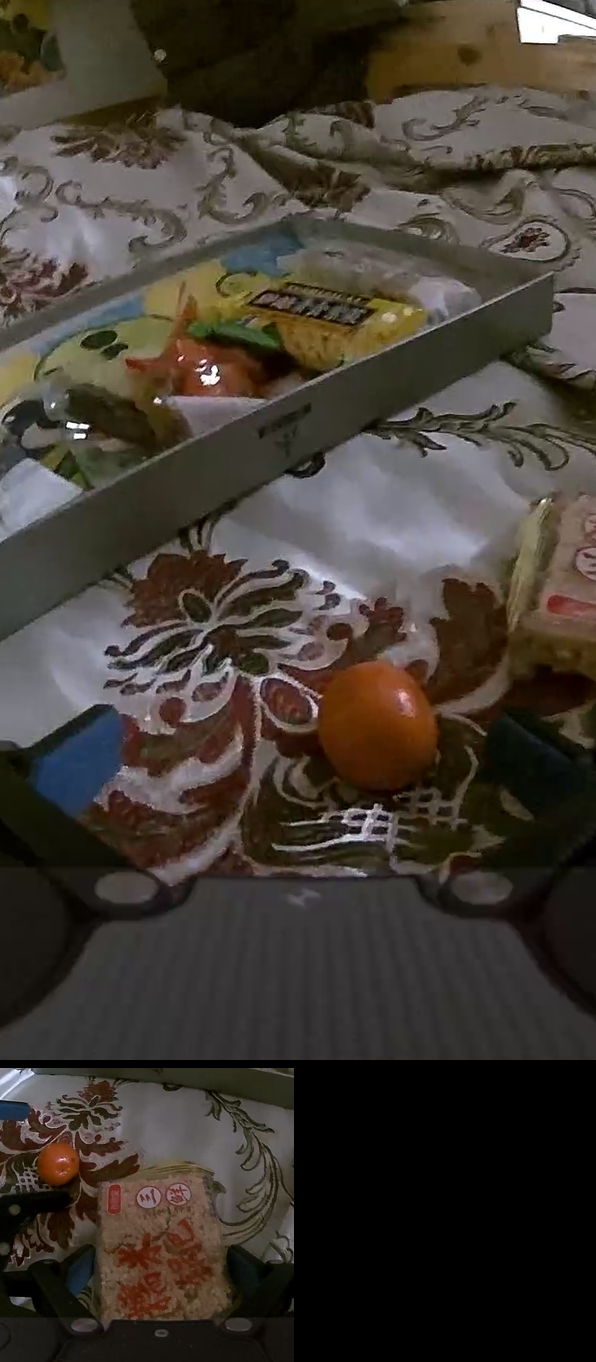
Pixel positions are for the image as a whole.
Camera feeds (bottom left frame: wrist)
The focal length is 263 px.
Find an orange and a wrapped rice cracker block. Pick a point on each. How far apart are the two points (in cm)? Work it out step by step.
Orange: pixel (57, 1168), depth: about 18.8 cm
Wrapped rice cracker block: pixel (162, 1253), depth: about 12.7 cm
Offset across the image: about 9.2 cm
Depth offset = 18.8 - 12.7 = 6.1 cm
Distance = sqrt(offset across the image^2 + depth offset^2) = sqrt(9.2^2 + 6.1^2) = 11.0 cm
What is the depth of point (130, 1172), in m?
0.197
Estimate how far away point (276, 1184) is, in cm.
17.7
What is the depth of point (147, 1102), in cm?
23.2
